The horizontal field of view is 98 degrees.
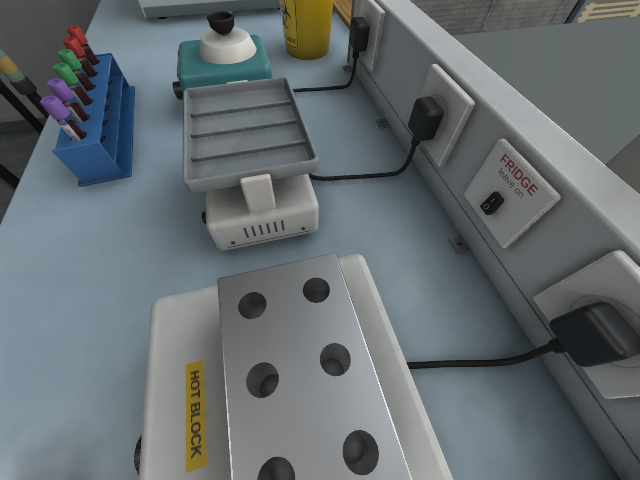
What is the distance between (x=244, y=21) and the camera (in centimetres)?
69.6

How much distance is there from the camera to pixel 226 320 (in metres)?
0.16

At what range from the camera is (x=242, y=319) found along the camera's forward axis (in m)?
0.16

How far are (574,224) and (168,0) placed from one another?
90.4 centimetres

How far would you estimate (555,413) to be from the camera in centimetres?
24.5

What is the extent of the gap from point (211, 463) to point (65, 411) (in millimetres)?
175

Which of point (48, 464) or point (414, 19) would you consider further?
point (414, 19)

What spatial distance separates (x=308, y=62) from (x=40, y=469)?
69.2cm

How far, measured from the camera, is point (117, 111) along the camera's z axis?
43.9 cm

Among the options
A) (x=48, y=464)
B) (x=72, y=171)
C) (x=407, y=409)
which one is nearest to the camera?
(x=407, y=409)

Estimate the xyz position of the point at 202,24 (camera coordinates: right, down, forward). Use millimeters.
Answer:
(-288, -528, 683)

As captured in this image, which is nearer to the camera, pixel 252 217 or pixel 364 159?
pixel 252 217

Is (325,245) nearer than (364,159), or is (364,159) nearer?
(325,245)

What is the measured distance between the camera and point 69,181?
1.276 feet

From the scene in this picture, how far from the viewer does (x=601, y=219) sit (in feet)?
0.64

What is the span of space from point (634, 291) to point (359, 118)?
16.12 inches

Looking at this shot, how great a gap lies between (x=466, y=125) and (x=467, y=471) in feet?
1.05

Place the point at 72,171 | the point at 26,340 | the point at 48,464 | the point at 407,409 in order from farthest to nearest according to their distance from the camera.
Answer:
the point at 72,171 → the point at 26,340 → the point at 48,464 → the point at 407,409

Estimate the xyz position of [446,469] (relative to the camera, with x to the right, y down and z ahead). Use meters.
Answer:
(0.075, 0.136, 0.165)

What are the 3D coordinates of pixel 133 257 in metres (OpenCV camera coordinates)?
(-0.217, 0.020, 0.324)

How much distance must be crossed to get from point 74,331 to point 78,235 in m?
0.13

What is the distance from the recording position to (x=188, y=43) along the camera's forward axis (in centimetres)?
45.5

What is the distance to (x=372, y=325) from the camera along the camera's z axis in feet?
0.69
